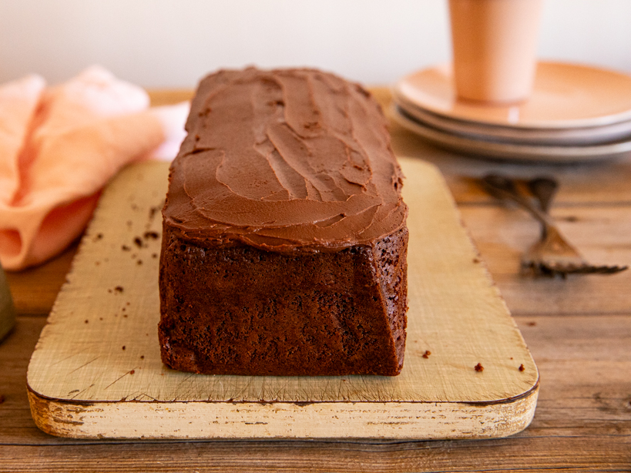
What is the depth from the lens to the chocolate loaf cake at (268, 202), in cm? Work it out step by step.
Edges: (281, 69), (281, 374)
Actual span parallel to the image plane ≈ 13.6 cm
Span in pixels = 374 - 69 = 305 px
Focal length ≈ 1260 px
Depth = focal length * actual span / span in pixels = 1260 * 13.6 / 305 = 56.2 cm
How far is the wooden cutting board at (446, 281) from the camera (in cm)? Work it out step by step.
Edges: (26, 370), (537, 367)
Actual span parallel to the image plane ≈ 22.8 cm
Span in pixels = sqrt((537 - 26)^2 + (370 - 367)^2) = 511 px
Depth = focal length * actual span / span in pixels = 1260 * 22.8 / 511 = 56.2 cm
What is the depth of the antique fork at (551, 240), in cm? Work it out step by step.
Edges: (481, 179), (627, 268)
Actual span parallel to the image plane ≈ 9.2 cm
Span in pixels = sqrt((627 - 481)^2 + (268 - 179)^2) = 171 px
Depth = focal length * actual span / span in pixels = 1260 * 9.2 / 171 = 67.8 cm
